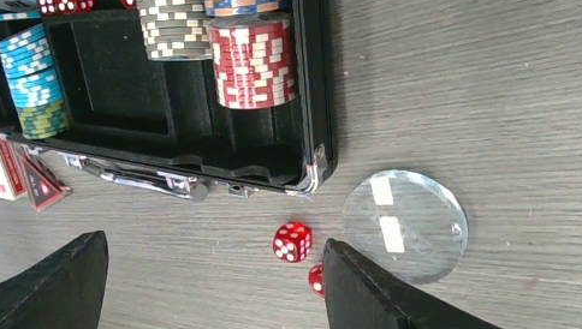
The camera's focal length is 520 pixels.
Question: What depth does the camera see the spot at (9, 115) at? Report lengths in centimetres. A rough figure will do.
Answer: Roughly 40 cm

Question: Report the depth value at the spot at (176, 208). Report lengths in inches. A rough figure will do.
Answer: Roughly 15 in

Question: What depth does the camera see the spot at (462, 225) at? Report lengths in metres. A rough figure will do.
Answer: Roughly 0.26 m

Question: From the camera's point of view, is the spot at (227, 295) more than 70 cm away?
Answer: Nope

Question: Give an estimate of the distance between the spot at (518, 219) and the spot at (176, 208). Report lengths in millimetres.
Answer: Roughly 225 mm

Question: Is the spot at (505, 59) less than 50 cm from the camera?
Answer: Yep

